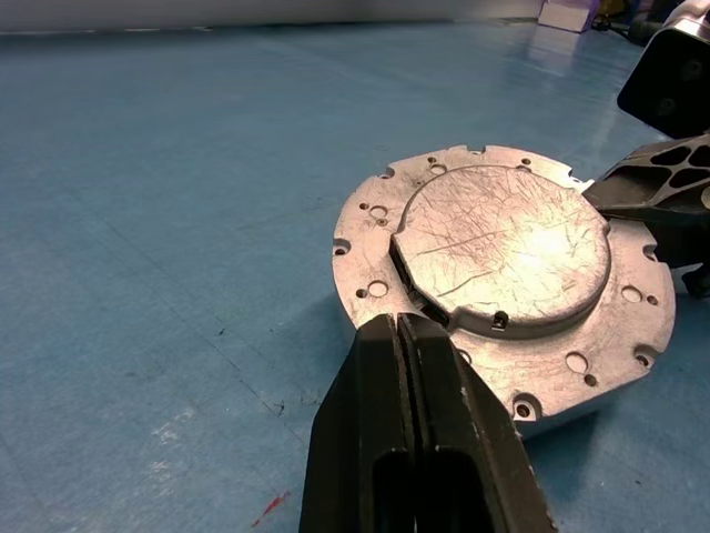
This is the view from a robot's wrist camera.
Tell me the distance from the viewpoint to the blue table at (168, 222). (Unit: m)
0.191 m
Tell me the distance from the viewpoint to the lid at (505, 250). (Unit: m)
0.118 m
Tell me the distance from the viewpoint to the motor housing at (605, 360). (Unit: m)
0.105 m
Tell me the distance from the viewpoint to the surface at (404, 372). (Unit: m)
0.076 m
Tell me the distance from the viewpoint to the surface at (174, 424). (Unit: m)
0.115 m
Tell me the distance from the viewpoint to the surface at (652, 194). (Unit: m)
0.139 m
